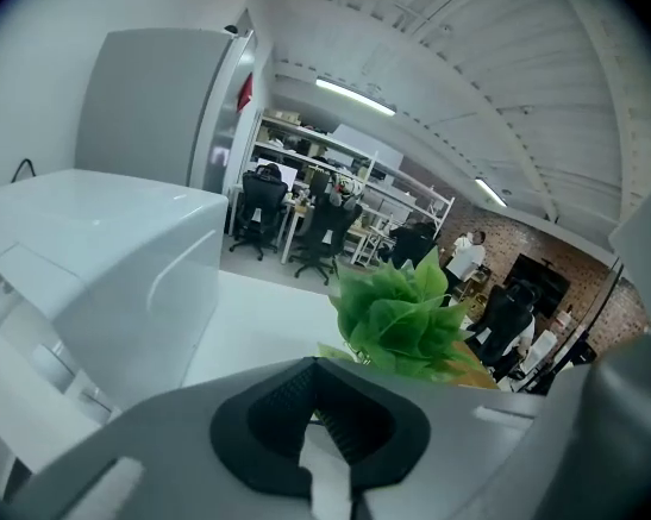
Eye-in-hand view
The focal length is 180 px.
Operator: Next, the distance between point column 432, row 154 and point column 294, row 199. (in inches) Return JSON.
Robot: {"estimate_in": 129.4}
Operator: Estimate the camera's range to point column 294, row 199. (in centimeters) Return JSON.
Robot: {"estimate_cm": 260.4}
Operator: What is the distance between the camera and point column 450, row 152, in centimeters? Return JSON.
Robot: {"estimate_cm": 320.1}
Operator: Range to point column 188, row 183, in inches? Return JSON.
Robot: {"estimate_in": 18.3}
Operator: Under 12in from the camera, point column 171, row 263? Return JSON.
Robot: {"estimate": true}
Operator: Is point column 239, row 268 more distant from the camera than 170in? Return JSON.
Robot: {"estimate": false}
